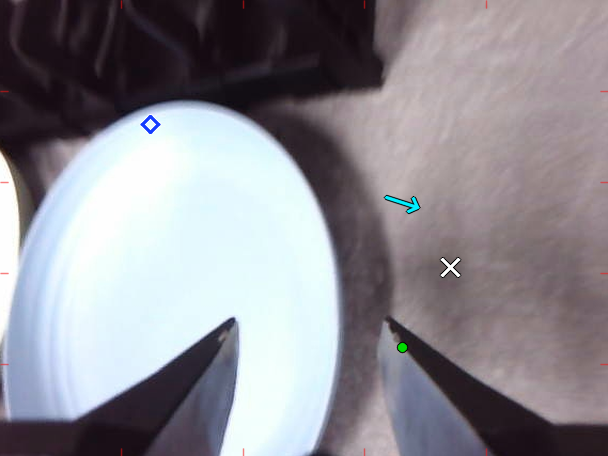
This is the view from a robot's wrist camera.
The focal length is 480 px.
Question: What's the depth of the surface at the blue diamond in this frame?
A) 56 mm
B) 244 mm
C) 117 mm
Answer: B) 244 mm

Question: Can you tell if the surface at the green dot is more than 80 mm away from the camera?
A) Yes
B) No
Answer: A) Yes

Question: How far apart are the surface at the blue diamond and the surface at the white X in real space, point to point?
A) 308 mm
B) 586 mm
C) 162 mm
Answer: C) 162 mm

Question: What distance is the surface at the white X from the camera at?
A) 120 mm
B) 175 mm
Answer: B) 175 mm

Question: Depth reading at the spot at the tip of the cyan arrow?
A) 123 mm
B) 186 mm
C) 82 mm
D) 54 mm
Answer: B) 186 mm

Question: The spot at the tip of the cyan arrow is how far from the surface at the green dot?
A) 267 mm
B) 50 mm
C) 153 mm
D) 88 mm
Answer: D) 88 mm

